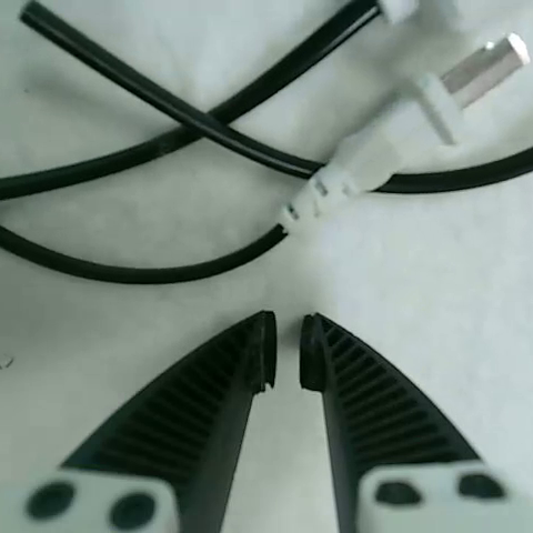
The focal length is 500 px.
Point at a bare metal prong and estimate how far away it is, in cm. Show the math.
Position in the image: (484, 61)
Endpoints: (451, 93), (522, 42)
Size in pixels = √((522 − 451)² + (93 − 42)²) = 87 px
Physical size ≈ 1.5 cm
Distance from the camera = focal length × physical size / size in pixels = 500 × 1.5 / 87 = 8.6 cm
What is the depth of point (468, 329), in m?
0.12
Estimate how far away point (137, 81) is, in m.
0.09
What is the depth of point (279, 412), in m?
0.13
